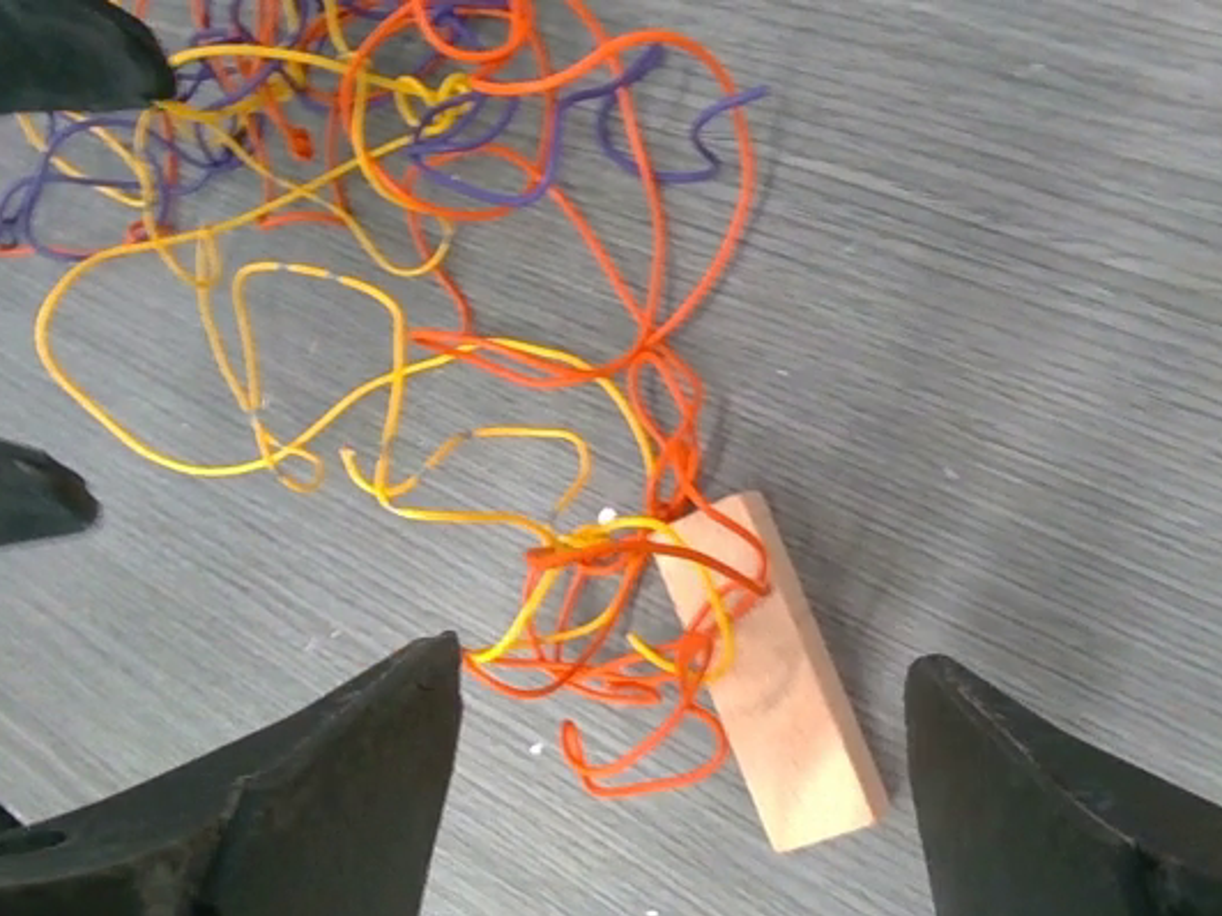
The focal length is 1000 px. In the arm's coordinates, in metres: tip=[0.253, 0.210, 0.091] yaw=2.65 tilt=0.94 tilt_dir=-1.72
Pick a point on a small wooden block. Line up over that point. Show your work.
Small wooden block: at (790, 691)
Where the gripper would land: (815, 631)
Offset right in the image ≈ -0.004 m
Offset up in the image ≈ -0.012 m
Image right, in the arm's axes = (cos(yaw), sin(yaw)) = (cos(2.65), sin(2.65)) = (-0.882, 0.472)
Image up, in the arm's axes = (-sin(yaw), cos(yaw)) = (-0.472, -0.882)
Move = offset right × image right + offset up × image up = -0.004 × (-0.882, 0.472) + (-0.012) × (-0.472, -0.882) = (0.009, 0.009) m
Goal = tip + move = (0.253, 0.210) + (0.009, 0.009) = (0.262, 0.219) m
Length of the move = √(0.009² + 0.009²) = 0.013 m
Lined up before moving (within 0.02 m)? 0.013 < 0.02, so yes
